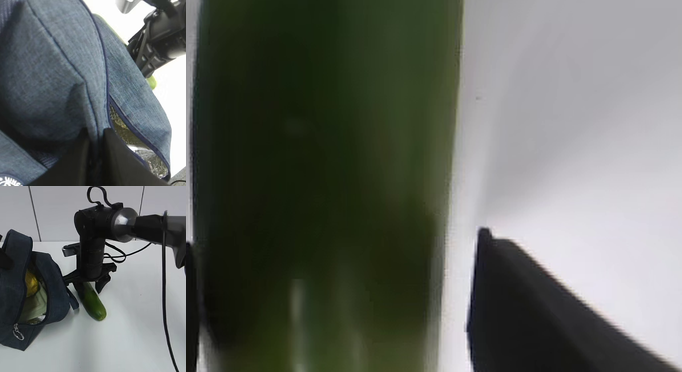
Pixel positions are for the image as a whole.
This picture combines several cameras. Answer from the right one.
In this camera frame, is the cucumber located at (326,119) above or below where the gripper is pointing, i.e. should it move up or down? Up.
